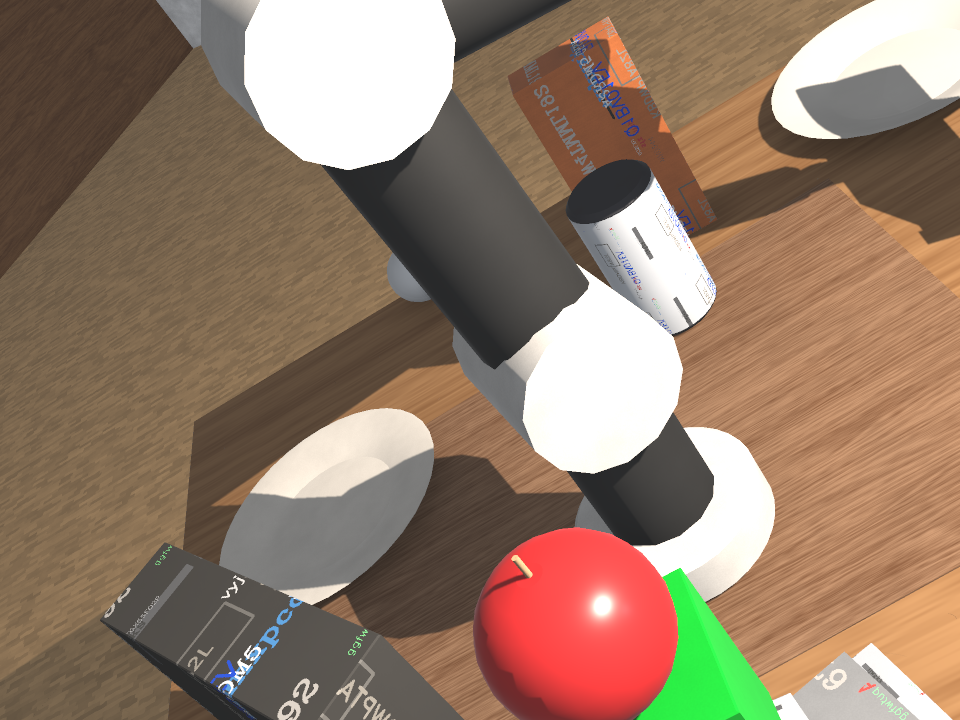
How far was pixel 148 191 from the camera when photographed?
13.276 feet

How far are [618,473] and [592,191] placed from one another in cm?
25.6

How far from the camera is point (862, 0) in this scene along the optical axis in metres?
2.451

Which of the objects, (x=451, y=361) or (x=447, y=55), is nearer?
(x=447, y=55)

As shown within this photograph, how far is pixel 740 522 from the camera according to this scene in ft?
2.214

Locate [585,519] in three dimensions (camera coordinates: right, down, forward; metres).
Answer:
(0.065, 0.099, 0.739)

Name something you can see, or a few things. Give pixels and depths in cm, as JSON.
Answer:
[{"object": "box", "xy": [604, 117], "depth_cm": 89.7}, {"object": "plate", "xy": [332, 504], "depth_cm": 94.9}]

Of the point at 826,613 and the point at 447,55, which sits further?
the point at 826,613

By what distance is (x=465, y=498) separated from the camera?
0.873m

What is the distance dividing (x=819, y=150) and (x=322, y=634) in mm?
585

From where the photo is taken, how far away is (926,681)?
1.921ft

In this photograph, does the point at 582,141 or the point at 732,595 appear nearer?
the point at 732,595

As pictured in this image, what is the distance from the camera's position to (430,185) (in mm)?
546

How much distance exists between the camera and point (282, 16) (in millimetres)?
477

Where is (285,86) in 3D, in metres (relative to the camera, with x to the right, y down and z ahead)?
(-0.079, -0.112, 0.488)

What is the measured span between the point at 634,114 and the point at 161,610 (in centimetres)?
49.2

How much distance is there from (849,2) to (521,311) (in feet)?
7.042

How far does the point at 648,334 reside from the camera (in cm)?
60.6
